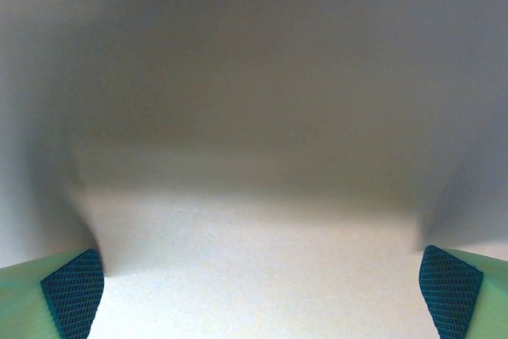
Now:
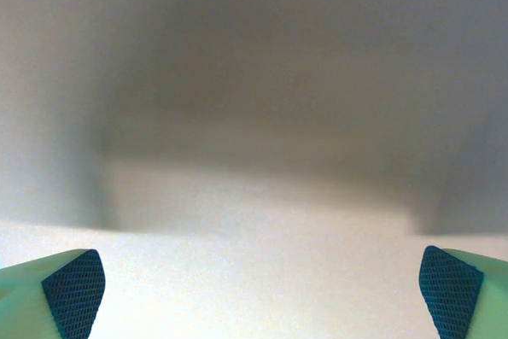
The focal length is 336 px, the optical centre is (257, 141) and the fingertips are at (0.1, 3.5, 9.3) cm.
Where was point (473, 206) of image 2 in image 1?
[477, 209]
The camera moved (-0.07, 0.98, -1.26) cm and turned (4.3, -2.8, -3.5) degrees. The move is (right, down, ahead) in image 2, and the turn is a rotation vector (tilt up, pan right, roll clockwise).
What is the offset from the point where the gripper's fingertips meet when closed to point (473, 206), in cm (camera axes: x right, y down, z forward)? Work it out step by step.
Match in image 1: (477, 209)
Lens distortion: small
Corrected for the turn = (477, 209) rotated by (-4.3, 2.8, 3.5) degrees = (500, 253)
Disparity in y = 253 - 206 = 47 px
Pixels from centre = 253 - 141 = 112 px
Depth = (focal length * move down - pixels from centre * move ahead) / disparity = (336 * 0.98 - 112 * (-1.26)) / 47 = (329.28 - (-141.12)) / 47 = 470.4 / 47 = 10.0 cm
Right of the camera = (x - centre x) * depth / focal length = (473 - 257) * 10.0 / 336 = 6.4 cm
Down from the camera = (y - centre y) * depth / focal length = (206 - 141) * 10.0 / 336 = 1.9 cm
From the fingertips = (right, down, depth) - fingertips = (6.4, 1.9, 10.0) - (0.1, 3.5, 9.3) = (6.3, -1.6, 0.7) cm
Would closing now pinch that exact spot? no
